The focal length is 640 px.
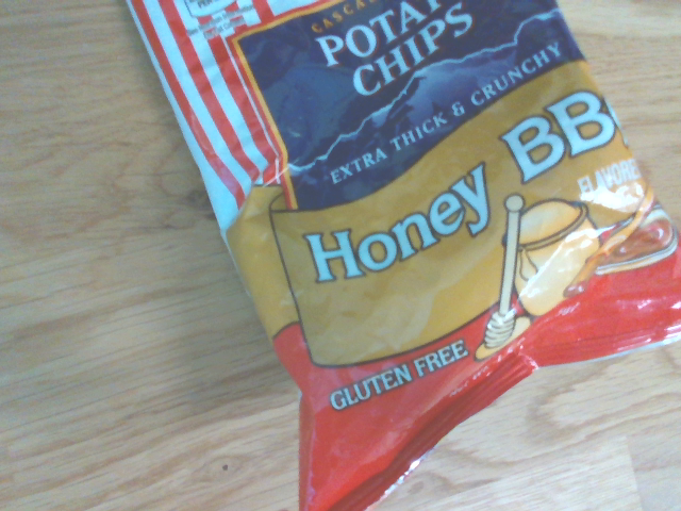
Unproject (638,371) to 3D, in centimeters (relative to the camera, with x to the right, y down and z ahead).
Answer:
(10.6, 4.3, 23.3)

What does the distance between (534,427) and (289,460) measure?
0.09 m

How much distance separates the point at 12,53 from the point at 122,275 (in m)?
0.07

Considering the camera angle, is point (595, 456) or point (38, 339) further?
point (595, 456)

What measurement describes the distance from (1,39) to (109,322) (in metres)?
0.08

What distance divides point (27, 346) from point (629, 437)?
0.647 ft

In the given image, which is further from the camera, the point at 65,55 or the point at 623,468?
the point at 623,468

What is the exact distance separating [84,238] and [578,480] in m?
0.18

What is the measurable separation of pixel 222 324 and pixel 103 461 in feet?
0.16

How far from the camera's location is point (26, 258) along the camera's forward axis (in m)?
0.17

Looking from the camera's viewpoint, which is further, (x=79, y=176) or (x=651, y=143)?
(x=651, y=143)

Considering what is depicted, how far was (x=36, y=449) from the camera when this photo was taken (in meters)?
0.17

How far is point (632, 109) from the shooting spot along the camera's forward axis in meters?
0.23

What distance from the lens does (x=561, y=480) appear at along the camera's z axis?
0.22 m

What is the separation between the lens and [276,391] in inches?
7.52

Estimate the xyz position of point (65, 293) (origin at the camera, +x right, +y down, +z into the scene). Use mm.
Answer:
(-74, 12, 174)

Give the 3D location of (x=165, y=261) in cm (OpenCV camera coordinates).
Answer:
(-5.0, 0.3, 18.2)

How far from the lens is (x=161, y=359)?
0.18 meters

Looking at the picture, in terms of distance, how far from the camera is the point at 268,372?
0.625 feet

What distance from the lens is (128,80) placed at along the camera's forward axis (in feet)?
0.59

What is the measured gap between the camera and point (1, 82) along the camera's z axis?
0.17 metres
